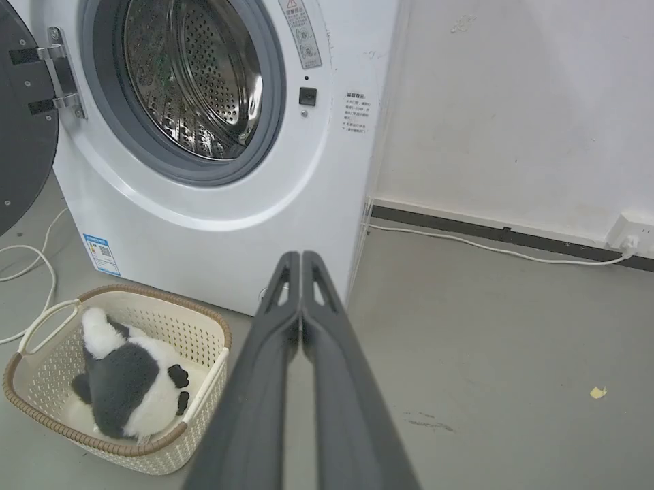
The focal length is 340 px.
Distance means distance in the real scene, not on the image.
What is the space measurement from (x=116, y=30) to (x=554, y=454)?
3.256 feet

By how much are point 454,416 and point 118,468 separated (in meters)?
0.558

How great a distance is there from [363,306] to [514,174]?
1.783 feet

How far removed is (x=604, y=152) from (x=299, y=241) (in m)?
0.814

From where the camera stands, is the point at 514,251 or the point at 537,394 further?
the point at 514,251

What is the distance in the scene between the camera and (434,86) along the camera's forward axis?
0.849 metres

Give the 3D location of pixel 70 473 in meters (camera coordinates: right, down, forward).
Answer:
(-0.388, 0.349, 0.458)

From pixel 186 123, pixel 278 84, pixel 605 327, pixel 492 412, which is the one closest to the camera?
pixel 278 84

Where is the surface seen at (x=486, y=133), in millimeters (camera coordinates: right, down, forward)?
(404, -286, 888)

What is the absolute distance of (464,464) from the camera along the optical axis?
54.8 cm

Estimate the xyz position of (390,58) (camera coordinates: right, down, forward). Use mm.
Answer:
(70, -208, 374)

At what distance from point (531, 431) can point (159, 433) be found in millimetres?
624

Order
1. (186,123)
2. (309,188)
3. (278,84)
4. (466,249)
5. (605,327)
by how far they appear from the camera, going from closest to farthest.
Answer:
(278,84) → (309,188) → (186,123) → (605,327) → (466,249)

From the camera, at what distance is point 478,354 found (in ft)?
2.371

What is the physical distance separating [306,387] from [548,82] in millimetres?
853

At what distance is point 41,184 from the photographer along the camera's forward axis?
509mm

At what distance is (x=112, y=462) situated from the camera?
0.474 m

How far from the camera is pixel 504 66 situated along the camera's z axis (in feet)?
2.607

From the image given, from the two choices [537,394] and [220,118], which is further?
[220,118]

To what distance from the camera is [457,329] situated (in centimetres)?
77.1

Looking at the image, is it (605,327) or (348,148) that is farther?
(605,327)

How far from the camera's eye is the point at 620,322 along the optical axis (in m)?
0.828

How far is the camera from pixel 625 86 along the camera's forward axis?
76.9cm
